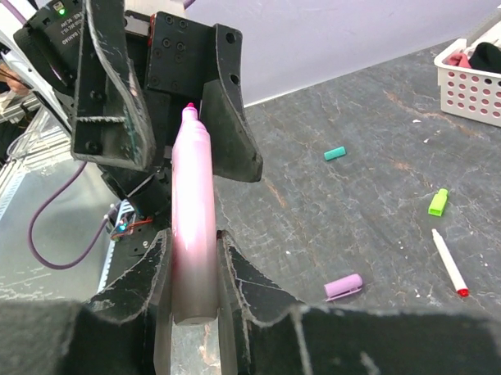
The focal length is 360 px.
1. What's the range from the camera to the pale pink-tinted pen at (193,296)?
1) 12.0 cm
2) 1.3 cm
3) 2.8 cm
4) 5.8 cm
1
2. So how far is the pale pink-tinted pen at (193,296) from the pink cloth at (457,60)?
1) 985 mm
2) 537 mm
2
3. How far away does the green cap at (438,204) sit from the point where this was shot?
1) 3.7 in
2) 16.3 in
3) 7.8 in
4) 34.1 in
2
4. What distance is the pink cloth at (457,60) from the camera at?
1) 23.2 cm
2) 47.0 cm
2
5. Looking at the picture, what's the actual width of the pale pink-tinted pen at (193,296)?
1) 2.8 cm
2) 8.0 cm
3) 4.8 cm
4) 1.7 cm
4
